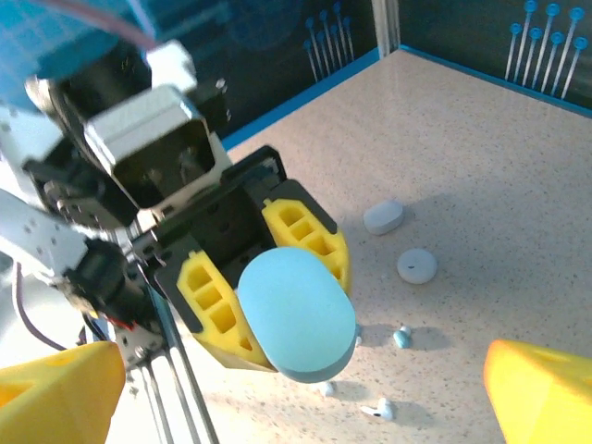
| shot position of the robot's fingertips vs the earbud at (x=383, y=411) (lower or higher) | Higher. |
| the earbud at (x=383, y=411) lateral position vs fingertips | Right 8.8 centimeters. |
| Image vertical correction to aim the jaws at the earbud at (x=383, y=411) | Down. |
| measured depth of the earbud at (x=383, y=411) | 37.7 centimeters. |
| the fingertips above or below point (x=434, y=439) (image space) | Above. |
